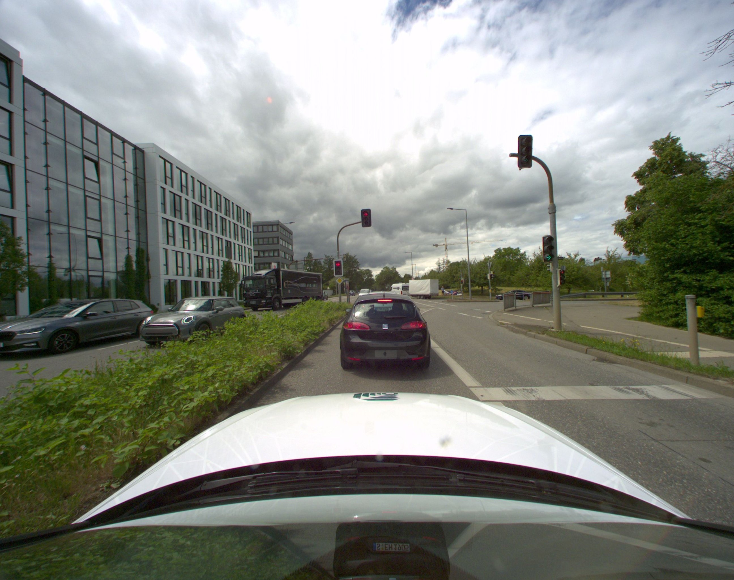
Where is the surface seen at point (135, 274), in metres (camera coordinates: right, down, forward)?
(-24.97, -1.45, 28.97)

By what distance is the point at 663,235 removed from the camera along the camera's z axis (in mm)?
10188

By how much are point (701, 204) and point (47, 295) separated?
38196 millimetres

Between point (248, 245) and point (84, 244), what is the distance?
26999mm

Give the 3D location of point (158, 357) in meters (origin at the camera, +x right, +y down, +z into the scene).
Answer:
(-3.61, 1.16, 4.65)

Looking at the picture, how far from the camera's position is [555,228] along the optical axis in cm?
877

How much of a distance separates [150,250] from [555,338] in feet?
125

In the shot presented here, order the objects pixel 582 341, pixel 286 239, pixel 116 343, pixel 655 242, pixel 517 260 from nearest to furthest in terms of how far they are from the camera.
pixel 582 341, pixel 116 343, pixel 655 242, pixel 517 260, pixel 286 239

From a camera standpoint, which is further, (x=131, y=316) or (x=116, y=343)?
(x=131, y=316)

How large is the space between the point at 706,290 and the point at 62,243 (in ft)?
147

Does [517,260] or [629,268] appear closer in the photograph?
[629,268]

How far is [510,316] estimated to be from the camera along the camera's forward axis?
1380 cm

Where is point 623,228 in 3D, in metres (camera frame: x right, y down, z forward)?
(18.02, -4.26, 19.65)

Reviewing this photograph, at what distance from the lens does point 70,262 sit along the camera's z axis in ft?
74.6

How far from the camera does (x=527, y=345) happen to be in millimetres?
7300

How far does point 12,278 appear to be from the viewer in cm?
1410

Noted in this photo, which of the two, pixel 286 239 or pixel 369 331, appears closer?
pixel 369 331

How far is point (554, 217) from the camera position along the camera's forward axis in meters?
8.75

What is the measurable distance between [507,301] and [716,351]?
10.6 meters

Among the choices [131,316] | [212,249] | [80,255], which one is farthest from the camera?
[212,249]

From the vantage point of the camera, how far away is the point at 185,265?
35.0 meters

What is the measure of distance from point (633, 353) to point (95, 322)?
45.3 ft

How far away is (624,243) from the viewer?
19.1 metres
